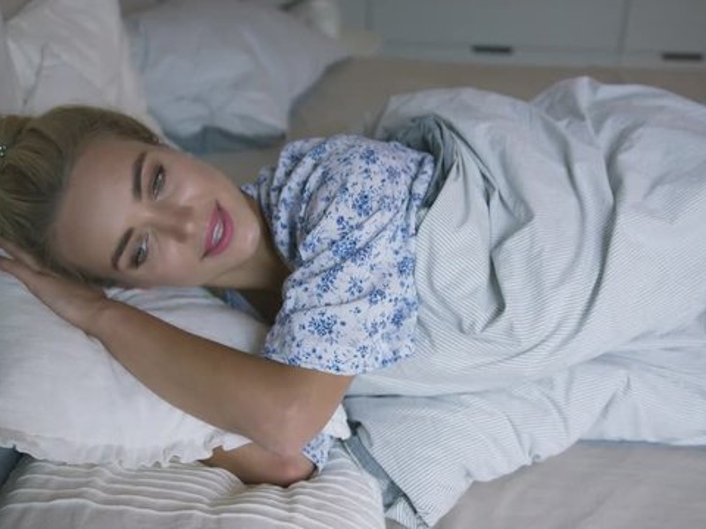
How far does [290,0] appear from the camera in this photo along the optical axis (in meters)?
2.79

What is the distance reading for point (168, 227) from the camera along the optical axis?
37.2 inches

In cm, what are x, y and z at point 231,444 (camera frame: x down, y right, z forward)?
(21, -14, 86)

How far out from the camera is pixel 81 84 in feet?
3.98

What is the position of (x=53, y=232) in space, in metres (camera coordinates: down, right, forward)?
(-0.04, -0.39, 0.96)

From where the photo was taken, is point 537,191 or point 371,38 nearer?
point 537,191

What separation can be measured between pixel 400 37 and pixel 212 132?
183 centimetres

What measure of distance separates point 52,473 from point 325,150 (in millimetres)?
532

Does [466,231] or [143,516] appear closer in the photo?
[143,516]

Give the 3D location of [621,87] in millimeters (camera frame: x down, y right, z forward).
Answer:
(-284, 431, 1185)

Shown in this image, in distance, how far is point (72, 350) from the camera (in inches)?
33.3

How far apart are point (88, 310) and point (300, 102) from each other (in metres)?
1.14

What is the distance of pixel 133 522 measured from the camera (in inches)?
29.0

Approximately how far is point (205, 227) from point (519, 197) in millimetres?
409

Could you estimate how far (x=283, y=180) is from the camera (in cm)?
106

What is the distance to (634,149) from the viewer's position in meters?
0.98

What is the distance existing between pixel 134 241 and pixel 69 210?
9 cm

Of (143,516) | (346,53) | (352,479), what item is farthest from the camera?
(346,53)

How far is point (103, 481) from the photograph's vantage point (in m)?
0.81

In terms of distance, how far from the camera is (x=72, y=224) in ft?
3.10

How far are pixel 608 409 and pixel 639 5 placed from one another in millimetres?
2657

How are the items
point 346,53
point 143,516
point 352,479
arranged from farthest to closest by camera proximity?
point 346,53 → point 352,479 → point 143,516

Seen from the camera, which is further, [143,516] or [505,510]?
[505,510]
